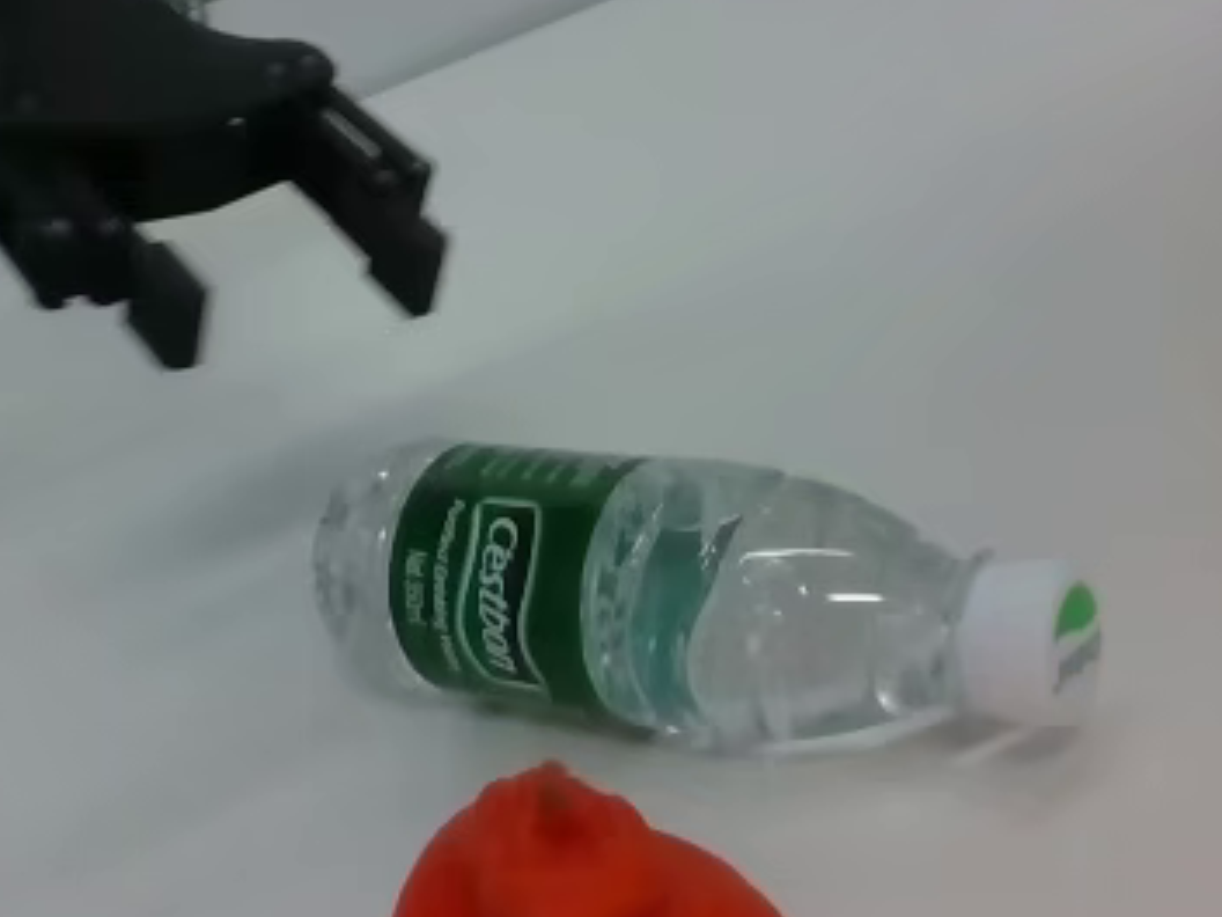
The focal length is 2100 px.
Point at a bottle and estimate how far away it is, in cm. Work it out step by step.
Position in the image: (706, 606)
Opposite edges: (317, 539), (1097, 669)
Apparent span = sqrt((1097 - 317)**2 + (669 - 539)**2) = 791 px
True span ~ 18.1 cm
Depth = focal length * true span / apparent span = 2100 * 18.1 / 791 = 48.1 cm
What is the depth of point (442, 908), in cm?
36.2
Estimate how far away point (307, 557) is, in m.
0.60
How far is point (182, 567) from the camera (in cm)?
61.9
